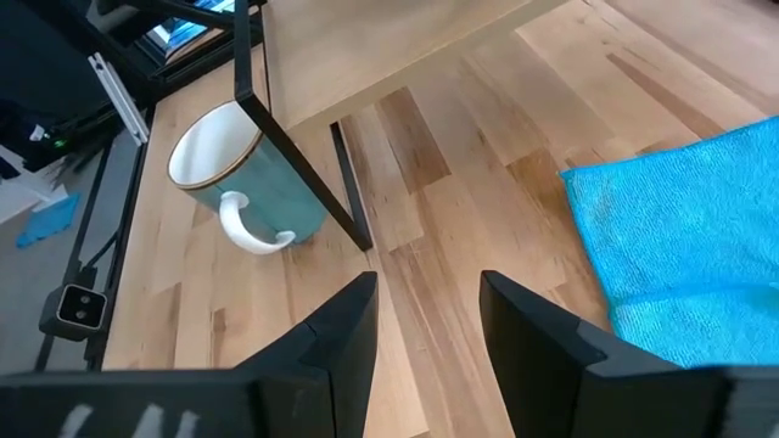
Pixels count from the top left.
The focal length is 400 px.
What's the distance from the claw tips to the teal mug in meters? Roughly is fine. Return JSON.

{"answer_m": 0.24}

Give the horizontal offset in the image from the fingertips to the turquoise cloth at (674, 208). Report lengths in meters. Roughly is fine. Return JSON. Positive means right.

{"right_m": 0.18}

